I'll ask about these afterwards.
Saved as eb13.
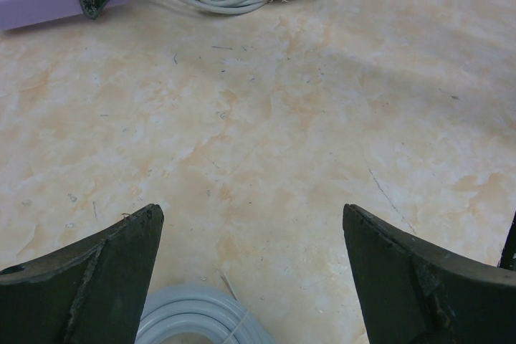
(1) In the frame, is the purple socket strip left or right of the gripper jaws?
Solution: Left.
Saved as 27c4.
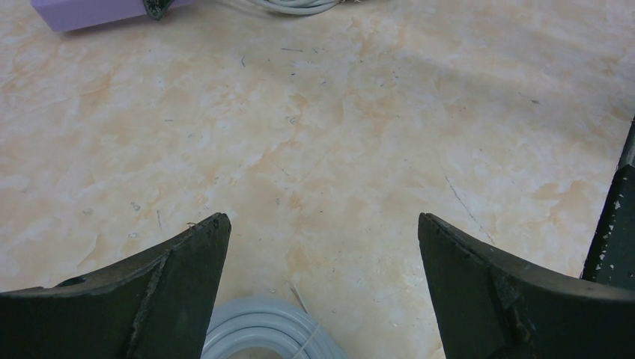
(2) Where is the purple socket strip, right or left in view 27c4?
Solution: Left.
